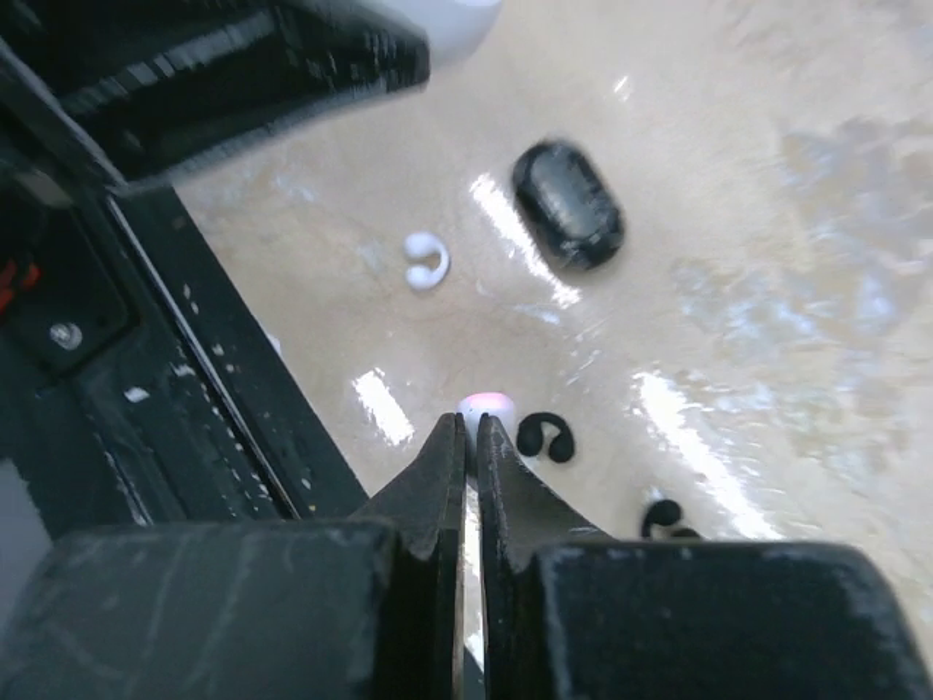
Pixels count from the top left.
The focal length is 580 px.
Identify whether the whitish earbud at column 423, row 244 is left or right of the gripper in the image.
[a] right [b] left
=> [b] left
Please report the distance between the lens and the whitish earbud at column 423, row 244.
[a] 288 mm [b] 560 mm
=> [a] 288 mm
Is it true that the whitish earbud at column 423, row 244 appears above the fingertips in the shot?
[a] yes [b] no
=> [a] yes
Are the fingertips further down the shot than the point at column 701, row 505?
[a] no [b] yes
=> [a] no
